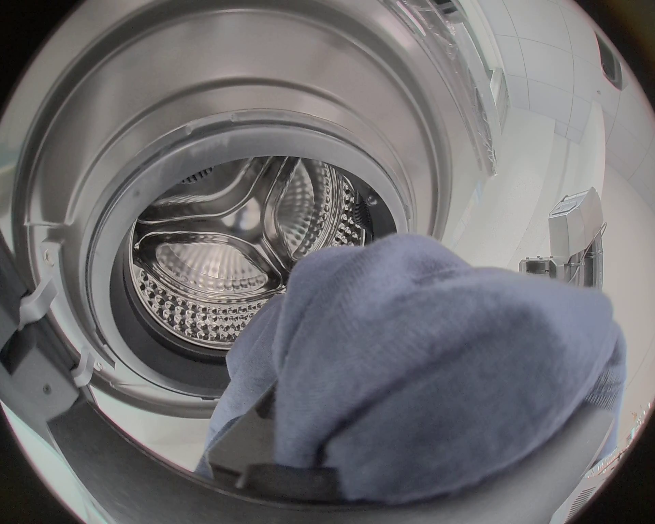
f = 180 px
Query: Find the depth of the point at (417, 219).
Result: 185 mm.
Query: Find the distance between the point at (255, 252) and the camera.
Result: 420 mm.
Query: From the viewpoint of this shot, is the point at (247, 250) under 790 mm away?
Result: Yes.
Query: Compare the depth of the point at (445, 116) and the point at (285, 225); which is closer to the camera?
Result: The point at (445, 116).
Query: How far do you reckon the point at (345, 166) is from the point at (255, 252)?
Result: 373 mm.
